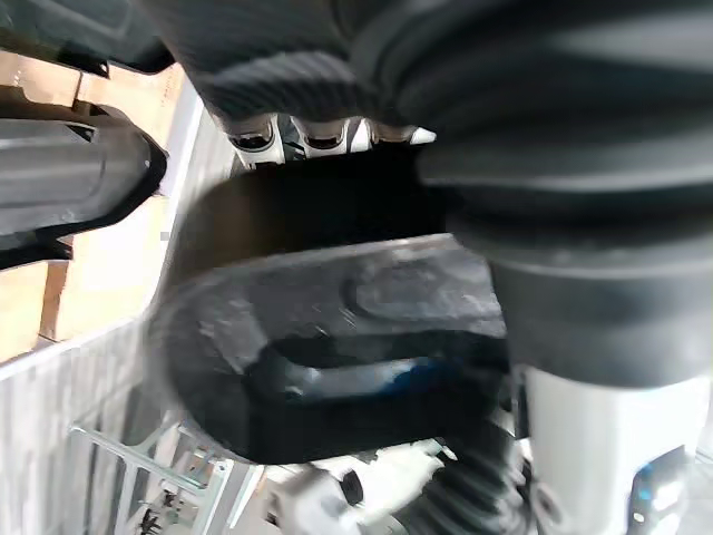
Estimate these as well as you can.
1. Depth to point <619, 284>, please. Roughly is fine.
approximately 58 millimeters
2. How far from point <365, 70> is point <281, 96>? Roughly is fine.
approximately 27 millimeters
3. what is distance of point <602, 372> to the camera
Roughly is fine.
approximately 70 millimeters
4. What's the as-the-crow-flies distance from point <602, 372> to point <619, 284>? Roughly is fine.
approximately 22 millimeters
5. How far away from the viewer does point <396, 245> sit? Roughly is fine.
approximately 95 millimeters
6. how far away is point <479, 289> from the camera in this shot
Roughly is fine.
approximately 175 millimeters
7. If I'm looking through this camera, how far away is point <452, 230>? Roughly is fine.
approximately 81 millimeters
